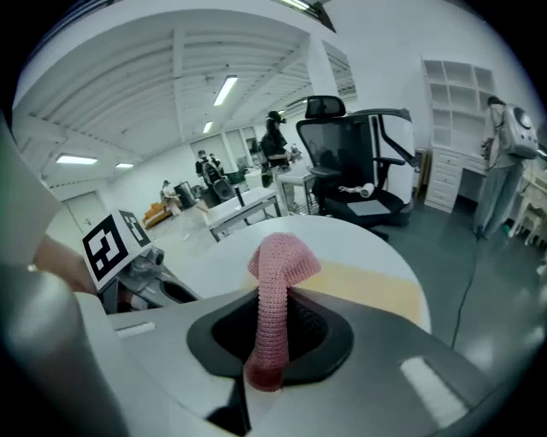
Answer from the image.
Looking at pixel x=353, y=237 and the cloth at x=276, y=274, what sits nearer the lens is the cloth at x=276, y=274.
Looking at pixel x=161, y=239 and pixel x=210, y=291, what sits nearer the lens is pixel x=210, y=291.
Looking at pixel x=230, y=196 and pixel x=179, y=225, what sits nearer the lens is pixel x=230, y=196.
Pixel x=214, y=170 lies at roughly 2.45 m from the camera.
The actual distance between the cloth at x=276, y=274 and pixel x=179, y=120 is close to 4.39 m.
